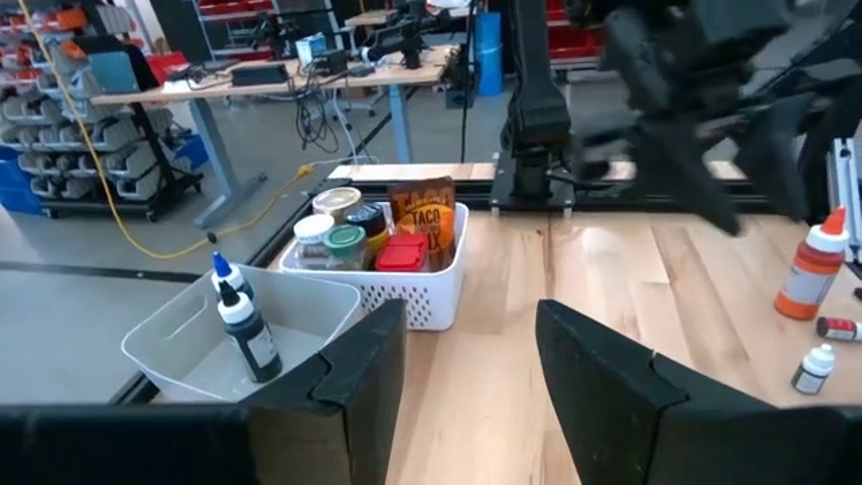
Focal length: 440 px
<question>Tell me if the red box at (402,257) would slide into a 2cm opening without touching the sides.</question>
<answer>No</answer>
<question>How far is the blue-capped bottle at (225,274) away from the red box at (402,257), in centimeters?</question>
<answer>17.4cm</answer>
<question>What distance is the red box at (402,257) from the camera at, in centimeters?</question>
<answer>45.3cm</answer>
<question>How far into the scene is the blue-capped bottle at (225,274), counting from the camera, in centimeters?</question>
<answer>42.7cm</answer>
